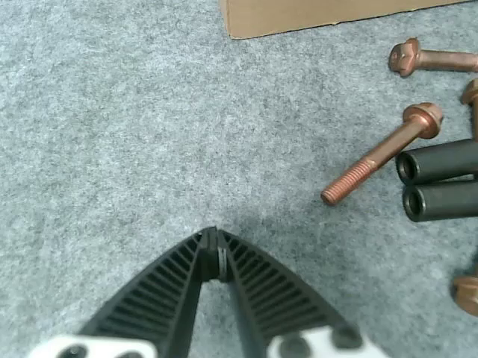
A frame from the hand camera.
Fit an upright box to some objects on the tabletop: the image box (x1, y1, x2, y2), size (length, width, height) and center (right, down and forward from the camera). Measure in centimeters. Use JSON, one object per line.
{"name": "copper flange bolt", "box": [320, 102, 443, 205], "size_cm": [7.3, 1.9, 1.7], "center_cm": [7.1, -1.0, 17.0]}

